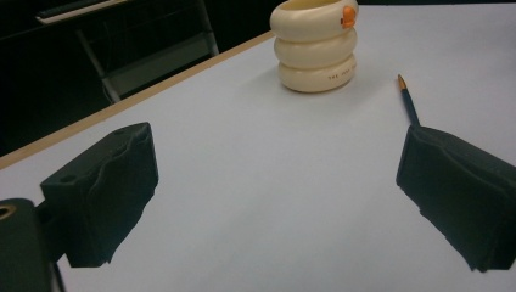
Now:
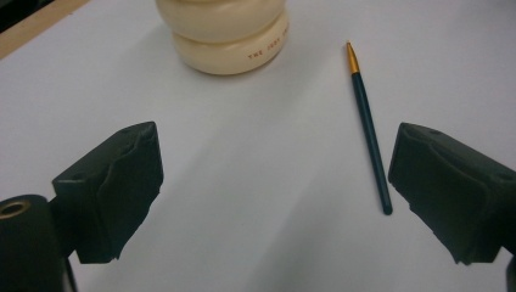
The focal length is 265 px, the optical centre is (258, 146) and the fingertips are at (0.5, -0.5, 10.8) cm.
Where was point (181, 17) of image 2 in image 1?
[288, 53]
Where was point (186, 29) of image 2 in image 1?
[289, 59]
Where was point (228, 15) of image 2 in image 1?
[317, 51]
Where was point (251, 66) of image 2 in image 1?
[328, 86]
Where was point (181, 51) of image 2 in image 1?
[282, 77]
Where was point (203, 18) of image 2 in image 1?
[302, 52]
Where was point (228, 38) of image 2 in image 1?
[315, 65]
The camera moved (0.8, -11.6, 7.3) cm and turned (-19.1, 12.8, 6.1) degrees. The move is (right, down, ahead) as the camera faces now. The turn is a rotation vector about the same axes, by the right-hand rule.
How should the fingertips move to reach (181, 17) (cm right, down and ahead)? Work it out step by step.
In image 1: (288, 53)
Lens distortion: small
Without the rotation = (288, 53) rotated by (19.1, -12.8, -6.1) degrees = (210, -65)
Shift in y = -65 − 17 = -82 px
Pixels from centre = -65 − 146 = -211 px
Depth = (focal length × move down − pixels from centre × move ahead) ÷ shift = (265 × (-11.6) − (-211) × 7.3) ÷ (-82) = (-3074 − (-1540.3)) ÷ (-82) = -1533.7 ÷ (-82) = 18.7 cm
Right of the camera = (x − centre x) × depth ÷ focal length = (181 − 258) × 18.7 ÷ 265 = -5.4 cm
Down from the camera = (y − centre y) × depth ÷ focal length = (17 − 146) × 18.7 ÷ 265 = -9.1 cm
From the fingertips = (right, down, depth) − fingertips = (-5.4, -9.1, 18.7) − (0.5, -0.5, 10.8) = (-5.9, -8.6, 7.9) cm
Between the fingers? no
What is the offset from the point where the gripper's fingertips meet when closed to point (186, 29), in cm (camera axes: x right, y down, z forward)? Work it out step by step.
In image 1: (289, 59)
Lens distortion: small
Without the rotation = (289, 59) rotated by (19.1, -12.8, -6.1) degrees = (213, -56)
Shift in y = -56 − 29 = -85 px
Pixels from centre = -56 − 146 = -202 px
Depth = (focal length × move down − pixels from centre × move ahead) ÷ shift = (265 × (-11.6) − (-202) × 7.3) ÷ (-85) = (-3074 − (-1474.6)) ÷ (-85) = -1599.4 ÷ (-85) = 18.8 cm
Right of the camera = (x − centre x) × depth ÷ focal length = (186 − 258) × 18.8 ÷ 265 = -5.1 cm
Down from the camera = (y − centre y) × depth ÷ focal length = (29 − 146) × 18.8 ÷ 265 = -8.3 cm
From the fingertips = (right, down, depth) − fingertips = (-5.1, -8.3, 18.8) − (0.5, -0.5, 10.8) = (-5.6, -7.8, 8.0) cm
Between the fingers? no
